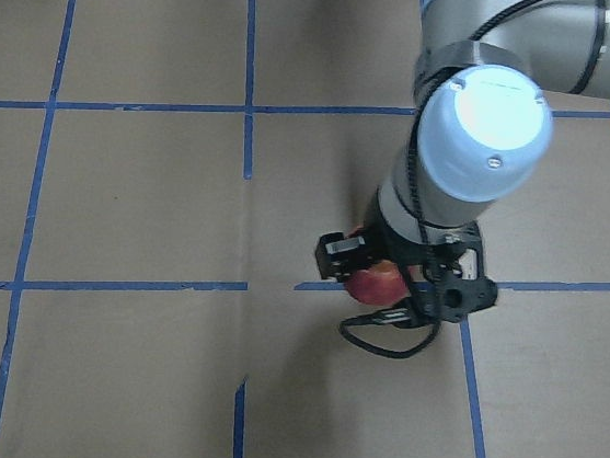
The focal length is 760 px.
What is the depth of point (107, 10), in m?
1.041
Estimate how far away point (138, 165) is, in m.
0.925
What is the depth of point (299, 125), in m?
0.962
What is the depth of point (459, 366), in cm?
82.2
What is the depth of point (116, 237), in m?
0.872
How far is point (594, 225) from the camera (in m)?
0.915
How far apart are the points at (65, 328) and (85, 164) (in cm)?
20.3
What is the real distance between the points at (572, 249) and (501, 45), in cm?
46.6
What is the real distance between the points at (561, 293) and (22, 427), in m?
0.597
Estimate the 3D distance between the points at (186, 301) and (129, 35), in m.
0.391
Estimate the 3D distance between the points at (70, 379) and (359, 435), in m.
0.305
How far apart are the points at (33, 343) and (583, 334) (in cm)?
59.6
